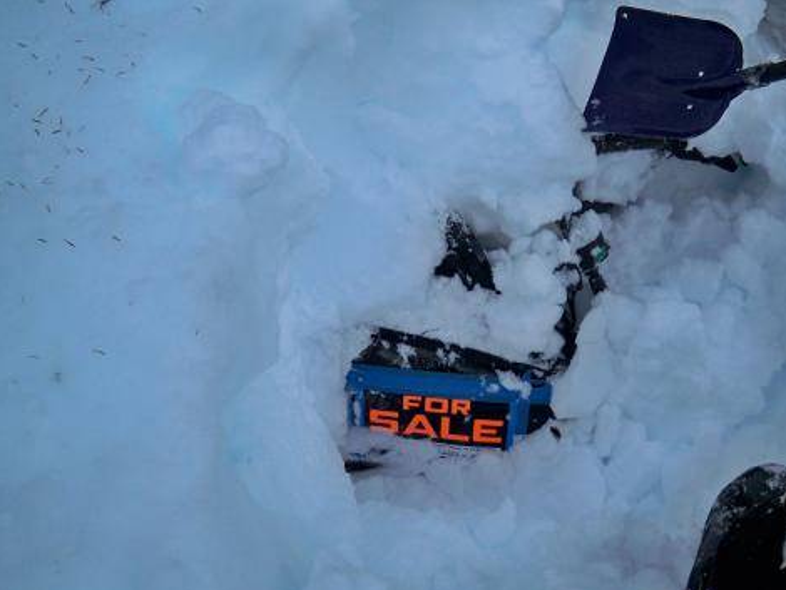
Between the snow shovel and the black boot, what's closest to the camera?
Answer:
The black boot.
How much does the for sale sign measure along its longest side?
Answer:
~25 cm.
Give me the longest visible dimension of the black plastic part at pixel 437,356.
Answer:
~32 cm.
What's the range from the camera to the black plastic part at pixel 437,356?
Answer:
~171 cm.
